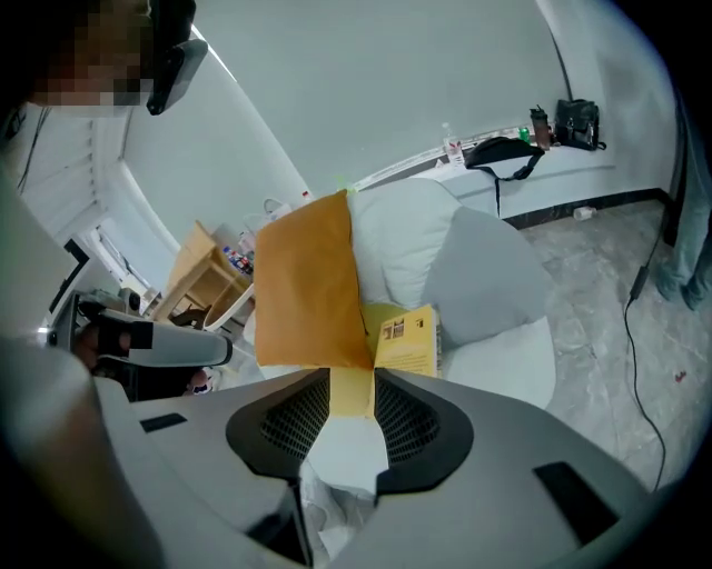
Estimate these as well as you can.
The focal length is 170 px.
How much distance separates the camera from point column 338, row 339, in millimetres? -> Point column 338, row 339 sits about 386 millimetres away.
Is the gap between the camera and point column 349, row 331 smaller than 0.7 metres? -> Yes
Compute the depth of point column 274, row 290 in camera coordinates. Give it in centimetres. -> Roughly 44.3 centimetres from the viewpoint.
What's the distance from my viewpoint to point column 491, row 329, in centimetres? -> I'd estimate 24.5 centimetres.
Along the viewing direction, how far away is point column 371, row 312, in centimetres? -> That's 55.4 centimetres.
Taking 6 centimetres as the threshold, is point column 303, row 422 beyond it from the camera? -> Yes
